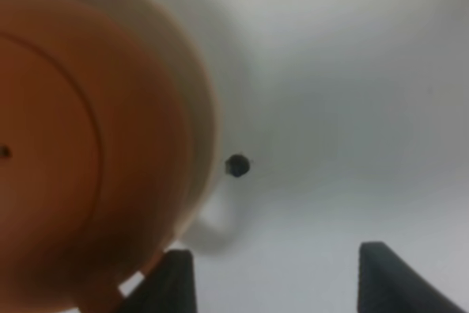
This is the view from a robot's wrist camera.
tool-frame planar end effector move to the teapot seen at 71,151: Left by 4.4 centimeters, up by 3.0 centimeters.
